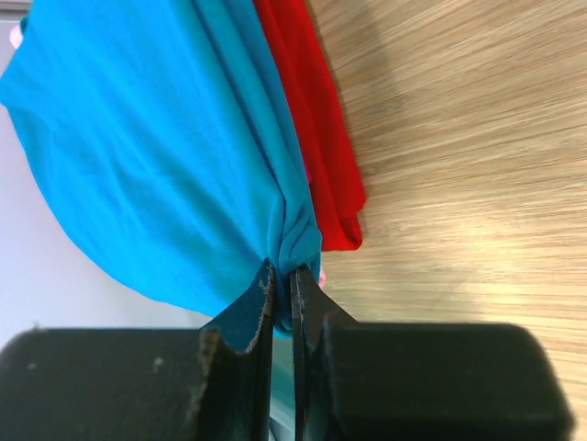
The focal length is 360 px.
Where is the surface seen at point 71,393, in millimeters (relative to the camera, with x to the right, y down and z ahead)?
(-19, 14, 30)

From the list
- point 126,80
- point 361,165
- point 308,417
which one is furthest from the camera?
point 361,165

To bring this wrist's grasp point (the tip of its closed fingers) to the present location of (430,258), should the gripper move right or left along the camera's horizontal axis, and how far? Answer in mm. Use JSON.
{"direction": "right", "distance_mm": 73}

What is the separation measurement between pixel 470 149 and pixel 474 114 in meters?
0.015

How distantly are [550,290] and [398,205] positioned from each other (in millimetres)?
75

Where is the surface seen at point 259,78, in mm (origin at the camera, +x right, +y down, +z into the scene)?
(-14, -58, 145)

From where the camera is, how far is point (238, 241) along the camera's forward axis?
6.18 inches

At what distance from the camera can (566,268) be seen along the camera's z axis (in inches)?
5.78

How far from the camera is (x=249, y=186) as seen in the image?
14.2cm

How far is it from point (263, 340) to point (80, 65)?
18.2 centimetres

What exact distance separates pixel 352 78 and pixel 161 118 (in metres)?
0.091

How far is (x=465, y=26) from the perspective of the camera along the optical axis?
13.7 cm

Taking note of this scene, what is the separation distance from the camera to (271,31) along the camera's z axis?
0.168 m

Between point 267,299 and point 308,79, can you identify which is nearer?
point 267,299

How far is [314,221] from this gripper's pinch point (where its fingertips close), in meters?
0.022

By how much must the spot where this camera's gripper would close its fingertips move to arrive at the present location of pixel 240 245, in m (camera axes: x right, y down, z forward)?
(-0.020, -0.008, 0.007)

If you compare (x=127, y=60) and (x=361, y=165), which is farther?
(x=361, y=165)

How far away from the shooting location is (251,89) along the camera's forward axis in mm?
141

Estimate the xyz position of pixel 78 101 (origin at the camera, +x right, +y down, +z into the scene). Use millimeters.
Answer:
(-123, -69, 202)

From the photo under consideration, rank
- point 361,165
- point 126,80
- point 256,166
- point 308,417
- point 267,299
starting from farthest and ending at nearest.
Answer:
1. point 361,165
2. point 126,80
3. point 256,166
4. point 267,299
5. point 308,417

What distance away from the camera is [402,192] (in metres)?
0.180

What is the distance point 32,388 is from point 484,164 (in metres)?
0.163

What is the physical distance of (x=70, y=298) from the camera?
34.3 centimetres

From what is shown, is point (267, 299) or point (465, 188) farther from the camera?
point (465, 188)

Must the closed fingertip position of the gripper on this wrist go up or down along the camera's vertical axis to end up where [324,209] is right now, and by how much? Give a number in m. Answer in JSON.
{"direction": "up", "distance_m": 0.025}

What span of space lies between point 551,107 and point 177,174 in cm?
15.3

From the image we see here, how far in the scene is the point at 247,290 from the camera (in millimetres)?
108
